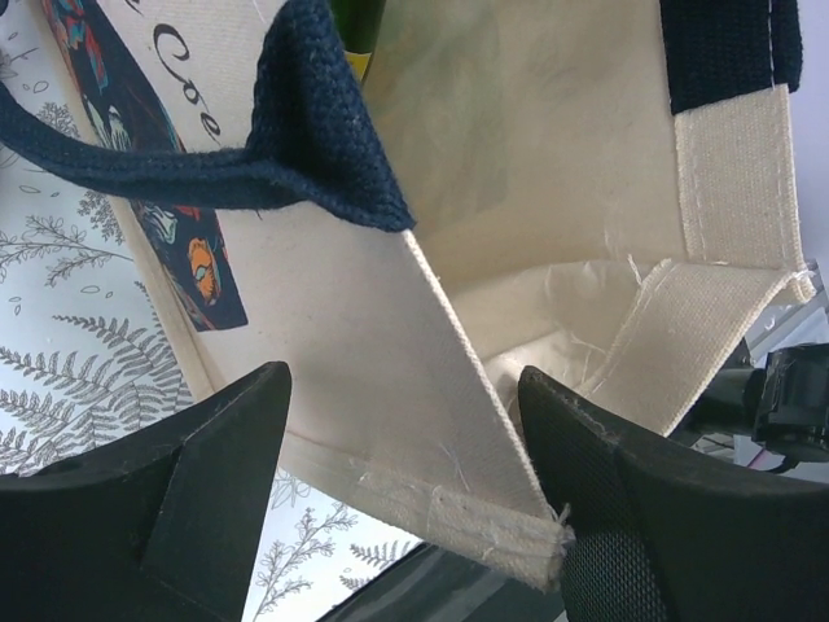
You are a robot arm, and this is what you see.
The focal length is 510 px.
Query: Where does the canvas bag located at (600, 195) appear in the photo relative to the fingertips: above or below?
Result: above
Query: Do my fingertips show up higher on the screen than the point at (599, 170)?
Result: no
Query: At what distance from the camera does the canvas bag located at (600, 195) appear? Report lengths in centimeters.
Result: 18.5 cm
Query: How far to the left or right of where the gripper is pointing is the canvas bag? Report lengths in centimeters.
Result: 7.2 cm right
